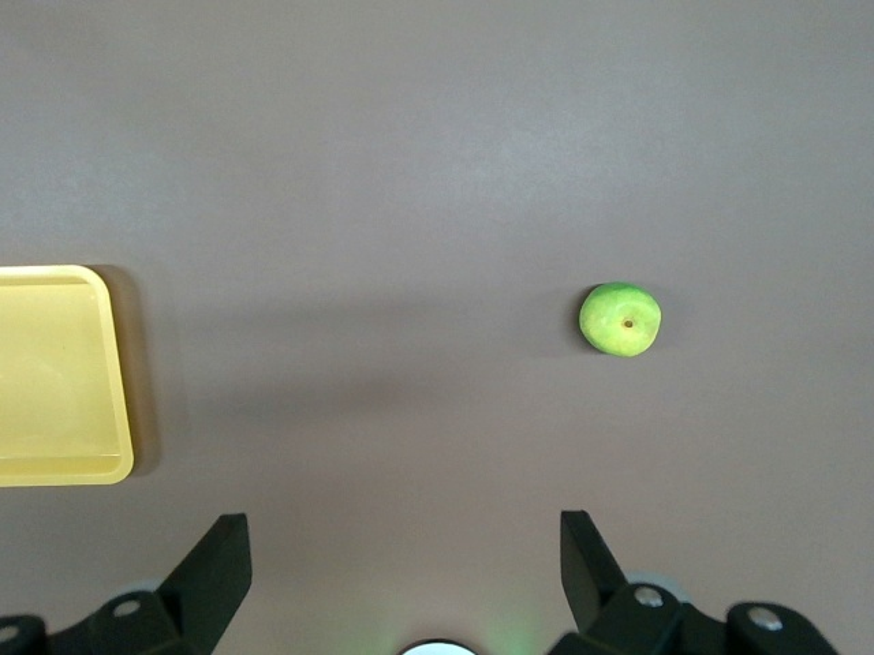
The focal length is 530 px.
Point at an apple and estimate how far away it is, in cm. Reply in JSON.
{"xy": [620, 314], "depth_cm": 54.6}
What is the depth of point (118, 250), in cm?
60.1
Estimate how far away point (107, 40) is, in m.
0.557
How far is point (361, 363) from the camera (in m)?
0.624
